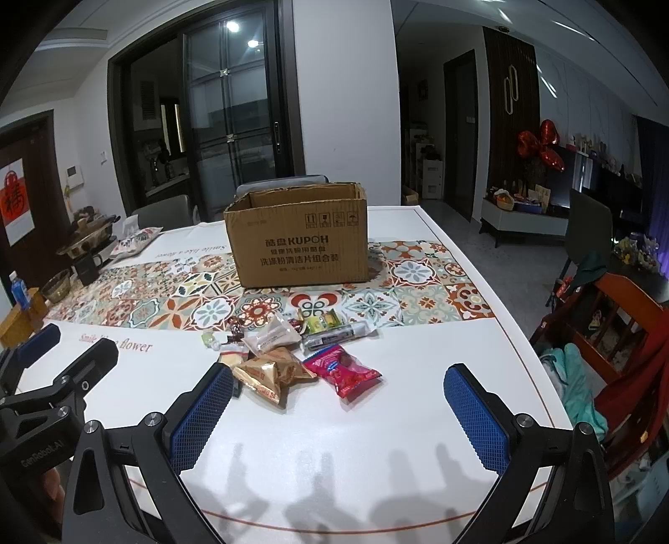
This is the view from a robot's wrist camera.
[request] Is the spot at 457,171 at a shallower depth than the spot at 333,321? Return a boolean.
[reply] False
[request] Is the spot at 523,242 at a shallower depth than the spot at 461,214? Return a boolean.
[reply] True
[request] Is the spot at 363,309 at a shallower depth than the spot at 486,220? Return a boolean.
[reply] True
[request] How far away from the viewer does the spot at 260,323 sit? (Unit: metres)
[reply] About 0.39 meters.
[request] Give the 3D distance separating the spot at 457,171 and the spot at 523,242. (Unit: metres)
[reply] About 1.34 meters.
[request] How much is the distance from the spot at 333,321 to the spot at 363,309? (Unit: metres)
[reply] About 0.06 meters.
